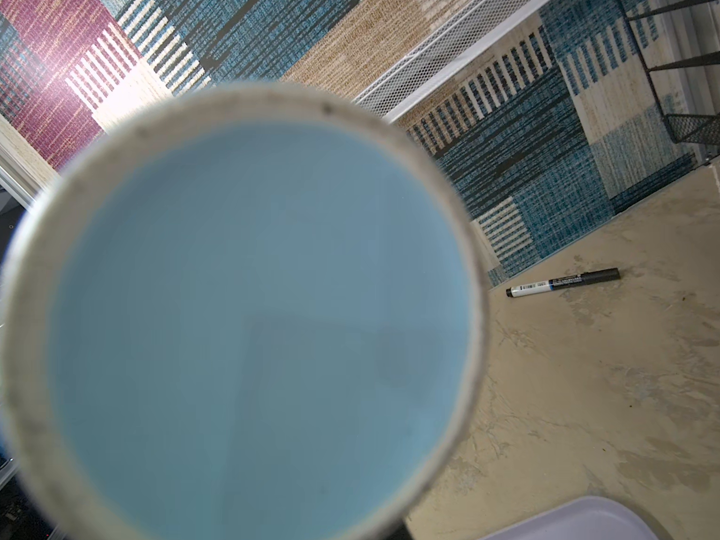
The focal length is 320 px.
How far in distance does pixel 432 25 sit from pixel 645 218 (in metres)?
0.430

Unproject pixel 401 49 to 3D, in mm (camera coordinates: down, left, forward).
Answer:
(-330, -64, 508)

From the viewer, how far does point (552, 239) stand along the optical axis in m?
0.658

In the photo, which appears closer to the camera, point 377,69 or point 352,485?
point 352,485

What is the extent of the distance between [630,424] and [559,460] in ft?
0.249

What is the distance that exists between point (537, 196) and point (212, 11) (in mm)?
627

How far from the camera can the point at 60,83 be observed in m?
0.477

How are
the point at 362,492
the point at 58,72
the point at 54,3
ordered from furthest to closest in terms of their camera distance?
the point at 58,72, the point at 54,3, the point at 362,492

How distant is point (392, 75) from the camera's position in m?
0.489

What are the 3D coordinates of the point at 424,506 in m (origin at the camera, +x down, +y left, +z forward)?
(0.269, -0.076, 0.403)

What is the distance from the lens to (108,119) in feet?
1.658

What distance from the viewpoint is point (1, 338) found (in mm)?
77

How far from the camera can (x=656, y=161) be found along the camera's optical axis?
0.612 metres

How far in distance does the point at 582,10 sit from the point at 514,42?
0.327 feet

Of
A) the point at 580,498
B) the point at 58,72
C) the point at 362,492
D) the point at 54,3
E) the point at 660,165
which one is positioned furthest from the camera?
the point at 660,165

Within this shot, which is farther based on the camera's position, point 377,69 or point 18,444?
point 377,69

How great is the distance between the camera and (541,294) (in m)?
0.542

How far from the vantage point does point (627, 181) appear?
2.046ft

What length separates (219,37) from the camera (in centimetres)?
47.6

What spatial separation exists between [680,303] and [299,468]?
0.512 m

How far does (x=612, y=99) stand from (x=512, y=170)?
0.174m

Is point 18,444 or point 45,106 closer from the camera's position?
point 18,444

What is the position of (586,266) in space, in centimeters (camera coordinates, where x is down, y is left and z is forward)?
(-0.6, -34.5, 53.1)
